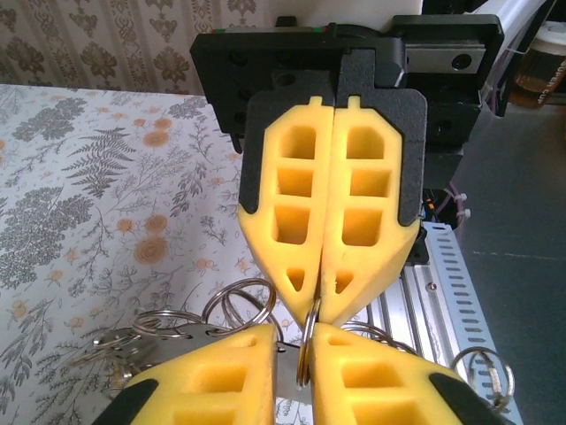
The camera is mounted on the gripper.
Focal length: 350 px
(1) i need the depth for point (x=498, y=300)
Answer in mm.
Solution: 396
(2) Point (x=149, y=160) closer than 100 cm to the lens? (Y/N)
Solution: Y
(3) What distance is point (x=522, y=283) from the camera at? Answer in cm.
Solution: 41.1
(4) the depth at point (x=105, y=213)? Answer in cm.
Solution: 44.9
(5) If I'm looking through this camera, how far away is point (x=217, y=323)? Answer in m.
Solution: 0.362
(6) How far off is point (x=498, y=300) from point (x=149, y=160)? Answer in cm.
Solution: 50.2
